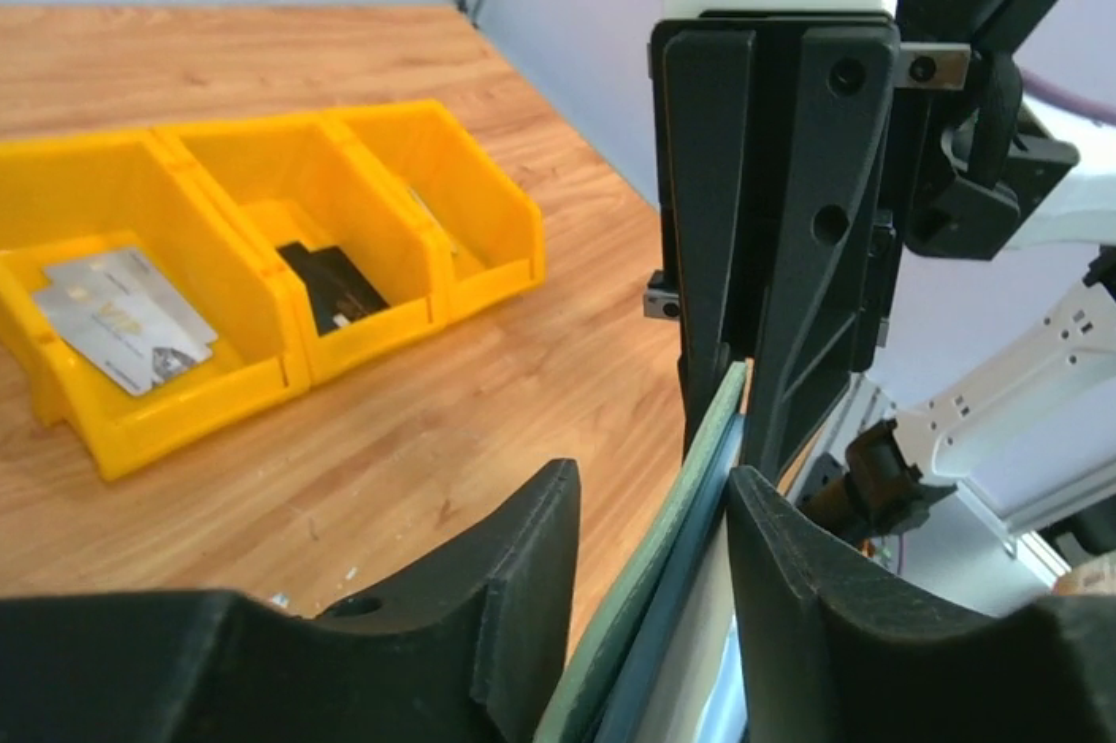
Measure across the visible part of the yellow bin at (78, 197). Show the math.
Real span ~ 18.5 cm
Opposite edges: (58, 140), (196, 437)
Span in pixels = sqrt((196 - 58)**2 + (437 - 140)**2) = 327 px
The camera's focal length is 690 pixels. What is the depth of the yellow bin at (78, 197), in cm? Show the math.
Distance = focal length * real span / span in pixels = 690 * 18.5 / 327 = 39.0 cm
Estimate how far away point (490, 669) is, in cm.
6.4
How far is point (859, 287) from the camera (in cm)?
18.3
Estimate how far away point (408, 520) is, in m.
0.451
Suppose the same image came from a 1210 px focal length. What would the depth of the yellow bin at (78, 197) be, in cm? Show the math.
Distance = focal length * real span / span in pixels = 1210 * 18.5 / 327 = 68.5 cm
